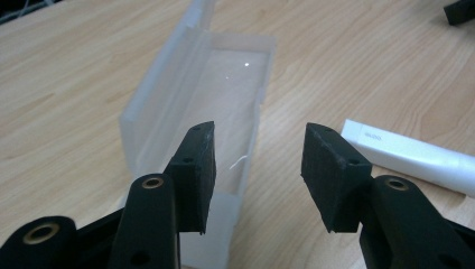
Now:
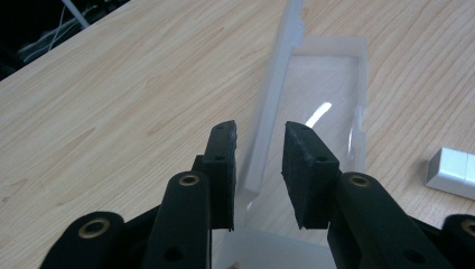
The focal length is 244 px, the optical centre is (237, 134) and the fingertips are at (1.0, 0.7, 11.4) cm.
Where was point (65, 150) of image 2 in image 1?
[21, 111]
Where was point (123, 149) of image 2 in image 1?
[81, 113]
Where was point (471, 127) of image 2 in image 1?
[374, 110]
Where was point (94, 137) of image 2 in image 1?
[52, 101]
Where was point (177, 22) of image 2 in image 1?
[147, 9]
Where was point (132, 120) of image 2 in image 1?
[93, 89]
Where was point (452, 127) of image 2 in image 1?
[361, 109]
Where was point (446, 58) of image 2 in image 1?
[365, 60]
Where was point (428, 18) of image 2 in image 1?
[357, 29]
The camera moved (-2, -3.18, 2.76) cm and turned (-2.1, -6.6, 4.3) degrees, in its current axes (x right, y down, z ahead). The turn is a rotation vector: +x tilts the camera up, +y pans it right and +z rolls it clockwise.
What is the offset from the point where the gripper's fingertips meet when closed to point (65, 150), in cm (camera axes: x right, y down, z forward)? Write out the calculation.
In image 1: (21, 111)
Lens distortion: small
Corrected for the turn = (21, 111) rotated by (2.1, 6.6, -4.3) degrees = (65, 118)
Disparity in y = 118 − 150 = -32 px
Pixels from centre = 118 − 134 = -16 px
Depth = (focal length × move down − pixels from centre × move ahead) / disparity = (244 × (-3.18) − (-16) × 2.76) / (-32) = (-775.92 − (-44.16)) / (-32) = -731.76 / (-32) = 22.9 cm
Right of the camera ≈ -16.3 cm
Down from the camera ≈ 1.5 cm
Offset = (right, down, depth) − fingertips = (-16.3, 1.5, 22.9) − (1.0, 0.7, 11.4) = (-17.3, 0.8, 11.5) cm
Between the fingers? no
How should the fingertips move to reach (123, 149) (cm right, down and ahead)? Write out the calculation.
In image 1: (81, 113)
Lens distortion: small
Corrected for the turn = (81, 113) rotated by (2.1, 6.6, -4.3) degrees = (116, 116)
Disparity in y = 116 − 149 = -33 px
Pixels from centre = 116 − 134 = -18 px
Depth = (focal length × move down − pixels from centre × move ahead) / disparity = (244 × (-3.18) − (-18) × 2.76) / (-33) = (-775.92 − (-49.68)) / (-33) = -726.24 / (-33) = 22.0 cm
Right of the camera = (x − centre x) × depth / focal length = (123 − 237) × 22.0 / 244 = -10.3 cm
Down from the camera = (y − centre y) × depth / focal length = (149 − 134) × 22.0 / 244 = 1.4 cm
Offset = (right, down, depth) − fingertips = (-10.3, 1.4, 22.0) − (1.0, 0.7, 11.4) = (-11.3, 0.7, 10.6) cm
Between the fingers? no
